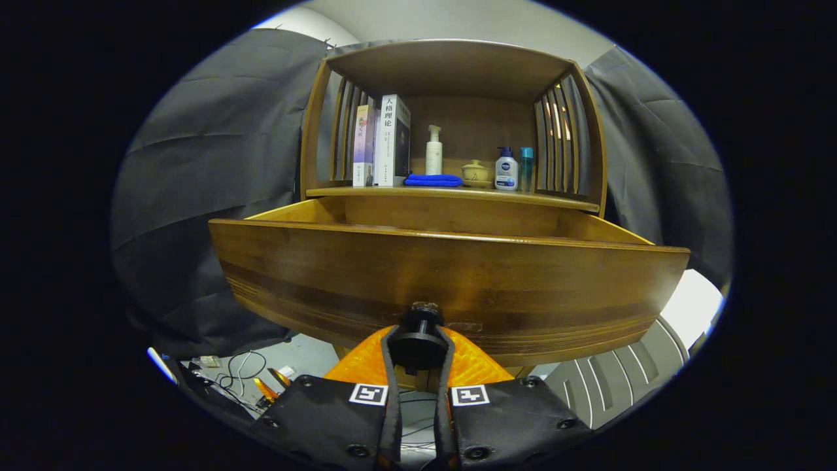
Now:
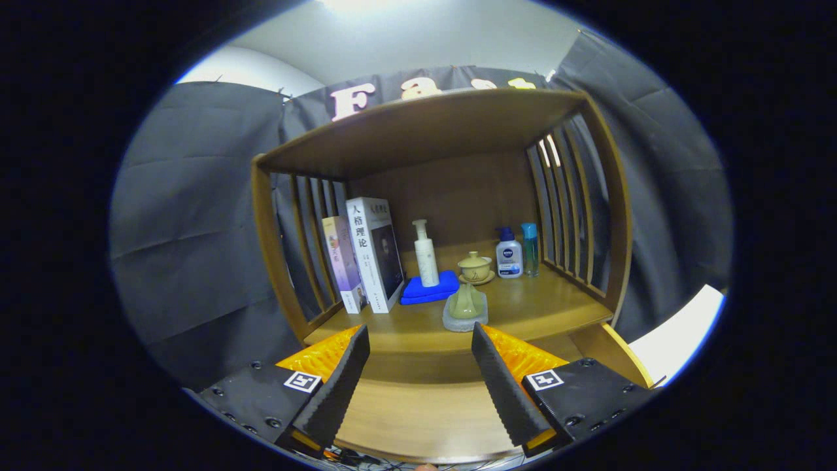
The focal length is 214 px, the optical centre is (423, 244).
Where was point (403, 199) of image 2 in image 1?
[423, 117]
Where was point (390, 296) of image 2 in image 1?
[396, 175]
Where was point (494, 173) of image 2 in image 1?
[504, 113]
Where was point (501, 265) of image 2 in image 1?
[498, 176]
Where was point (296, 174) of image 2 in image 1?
[347, 79]
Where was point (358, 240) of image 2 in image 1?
[384, 121]
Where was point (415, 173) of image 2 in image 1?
[439, 101]
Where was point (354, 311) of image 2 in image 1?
[360, 184]
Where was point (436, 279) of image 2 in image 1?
[439, 175]
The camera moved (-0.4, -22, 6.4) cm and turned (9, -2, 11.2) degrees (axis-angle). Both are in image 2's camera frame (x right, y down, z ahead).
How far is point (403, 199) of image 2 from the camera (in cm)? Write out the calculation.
In image 1: (423, 117)
Lens distortion: too large to triangulate
Depth by eye ≈ 58.5 cm
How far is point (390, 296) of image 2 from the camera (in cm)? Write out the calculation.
In image 1: (396, 175)
Lens distortion: too large to triangulate
Depth by eye ≈ 43.9 cm
